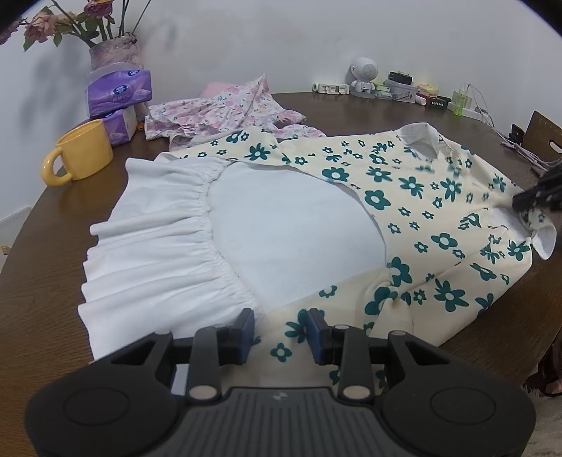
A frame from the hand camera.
Tell me which of the white ruffled skirt located at x=158, y=239 and the yellow mug located at x=81, y=151 is more distant from the lens.
A) the yellow mug B) the white ruffled skirt
A
For my depth test, please say which of the pink floral garment located at x=228, y=109 and pixel x=434, y=221 is the farther object.
A) the pink floral garment located at x=228, y=109 B) pixel x=434, y=221
A
What distance separates pixel x=388, y=278 from the camera?
A) 18.6 centimeters B) 38.6 centimeters
A
